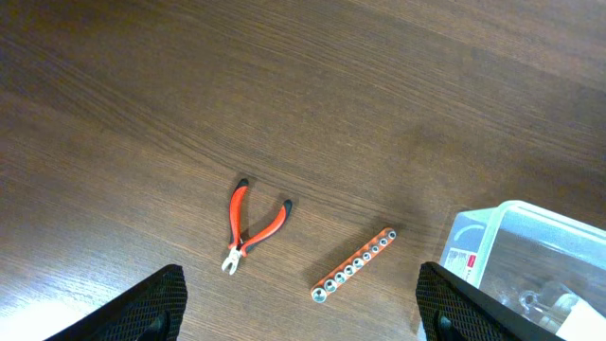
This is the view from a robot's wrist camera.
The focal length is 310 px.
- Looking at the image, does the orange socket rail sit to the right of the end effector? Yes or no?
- Yes.
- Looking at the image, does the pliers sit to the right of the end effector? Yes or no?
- No.
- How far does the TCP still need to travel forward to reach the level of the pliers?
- 21.2 centimetres.
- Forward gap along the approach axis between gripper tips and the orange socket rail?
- 21.0 centimetres.
